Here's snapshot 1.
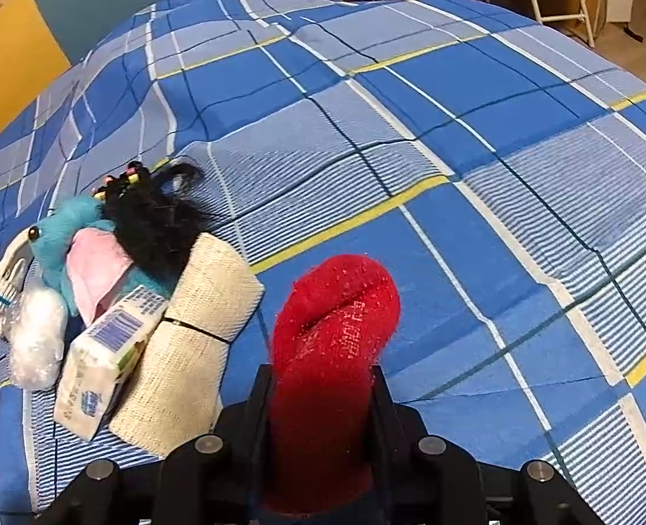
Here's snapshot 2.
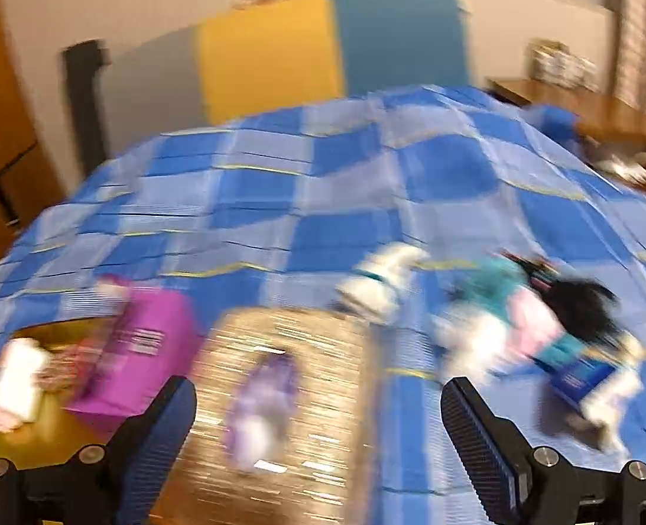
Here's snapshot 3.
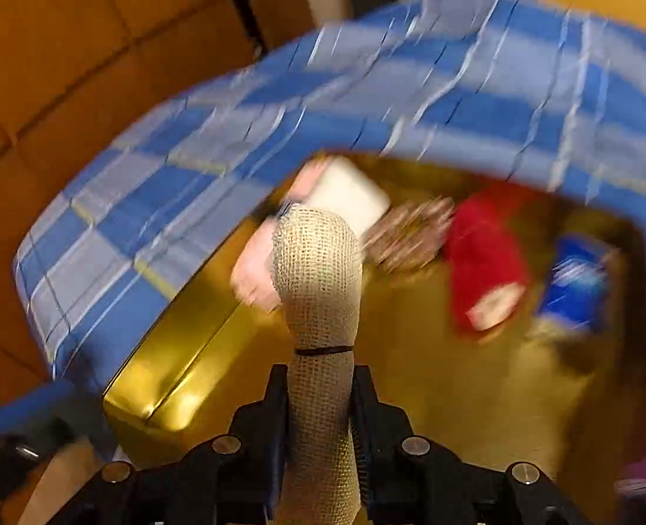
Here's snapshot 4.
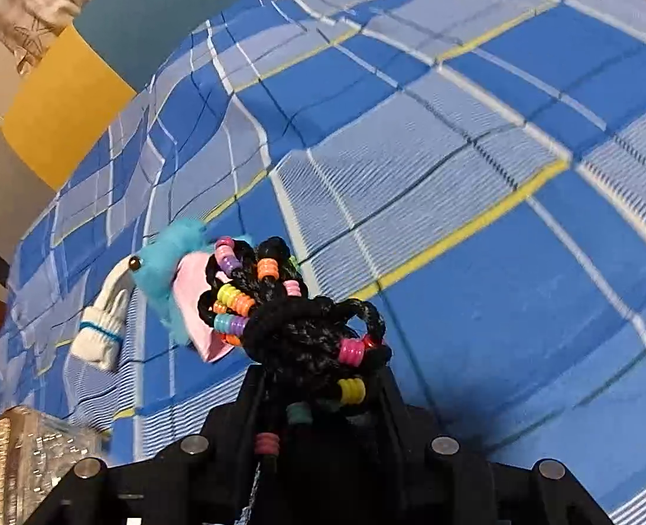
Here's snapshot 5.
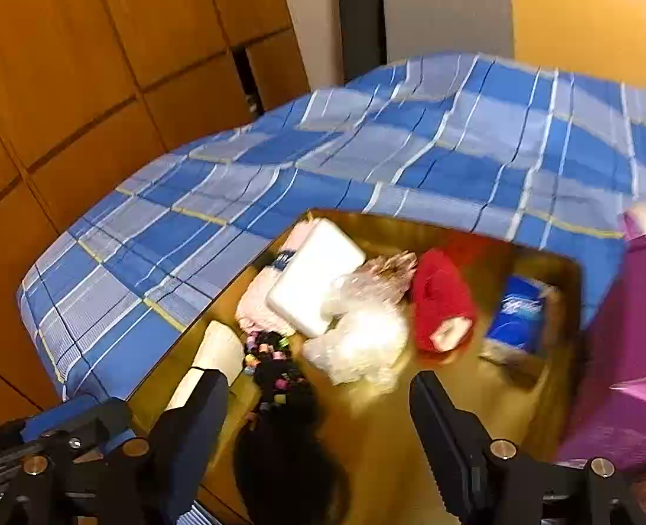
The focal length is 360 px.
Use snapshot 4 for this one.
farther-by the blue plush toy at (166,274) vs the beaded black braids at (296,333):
13 centimetres
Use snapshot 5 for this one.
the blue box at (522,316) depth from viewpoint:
24 centimetres
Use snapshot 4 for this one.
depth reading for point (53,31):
69 centimetres
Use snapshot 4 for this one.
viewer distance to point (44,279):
59 centimetres
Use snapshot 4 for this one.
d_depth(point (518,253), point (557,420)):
5 centimetres
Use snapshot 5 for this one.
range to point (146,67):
84 centimetres
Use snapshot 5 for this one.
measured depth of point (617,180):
41 centimetres
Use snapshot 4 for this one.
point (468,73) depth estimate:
24 centimetres
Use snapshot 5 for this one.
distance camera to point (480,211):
38 centimetres
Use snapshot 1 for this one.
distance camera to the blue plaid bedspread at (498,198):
19 centimetres
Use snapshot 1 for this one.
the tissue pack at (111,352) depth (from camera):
12 centimetres
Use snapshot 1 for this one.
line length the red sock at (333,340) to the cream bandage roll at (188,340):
8 centimetres
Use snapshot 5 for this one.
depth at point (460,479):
7 centimetres
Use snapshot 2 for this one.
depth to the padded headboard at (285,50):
86 centimetres
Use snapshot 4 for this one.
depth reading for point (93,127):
77 centimetres
